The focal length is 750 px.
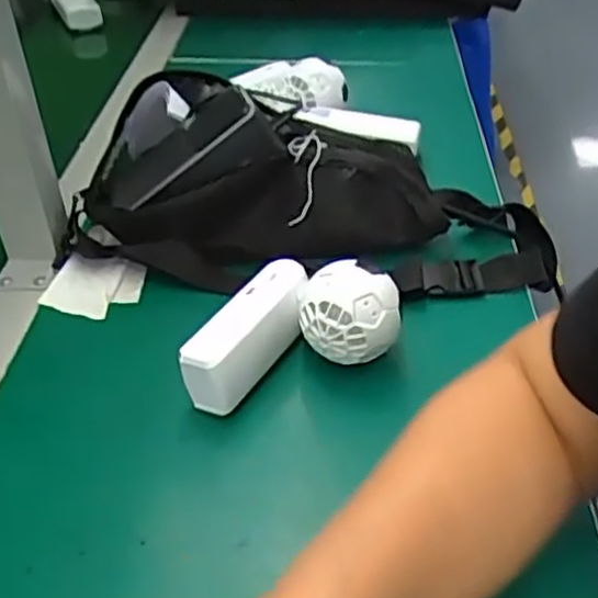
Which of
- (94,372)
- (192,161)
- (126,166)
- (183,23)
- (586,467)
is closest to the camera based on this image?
(586,467)

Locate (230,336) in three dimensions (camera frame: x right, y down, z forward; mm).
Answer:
(-39, 22, 437)

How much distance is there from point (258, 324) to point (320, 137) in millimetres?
195

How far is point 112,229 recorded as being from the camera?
561mm

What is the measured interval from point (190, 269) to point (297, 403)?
0.145m

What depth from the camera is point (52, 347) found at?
0.511 metres

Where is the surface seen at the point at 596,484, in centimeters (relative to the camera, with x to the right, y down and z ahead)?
(13.7, 8.5, 33.6)

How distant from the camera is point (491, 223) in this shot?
1.905 feet

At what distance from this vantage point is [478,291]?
533mm

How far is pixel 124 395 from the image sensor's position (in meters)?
0.471

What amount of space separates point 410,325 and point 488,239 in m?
0.123

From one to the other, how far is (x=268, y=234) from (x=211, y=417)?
0.163 meters

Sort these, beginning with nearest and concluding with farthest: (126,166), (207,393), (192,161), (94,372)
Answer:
1. (207,393)
2. (94,372)
3. (192,161)
4. (126,166)

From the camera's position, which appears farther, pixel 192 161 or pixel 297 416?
pixel 192 161

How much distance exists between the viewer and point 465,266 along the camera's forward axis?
1.783ft

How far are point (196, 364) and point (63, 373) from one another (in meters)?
0.114

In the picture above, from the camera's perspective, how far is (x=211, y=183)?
1.802 feet

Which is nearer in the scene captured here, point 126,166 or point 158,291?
point 158,291

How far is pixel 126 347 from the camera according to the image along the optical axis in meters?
0.509

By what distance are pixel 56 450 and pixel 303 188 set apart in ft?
0.819

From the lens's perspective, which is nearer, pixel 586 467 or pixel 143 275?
pixel 586 467

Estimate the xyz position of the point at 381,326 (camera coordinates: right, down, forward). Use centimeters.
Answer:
(4.9, 1.6, 44.5)

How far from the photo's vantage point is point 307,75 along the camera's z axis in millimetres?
721
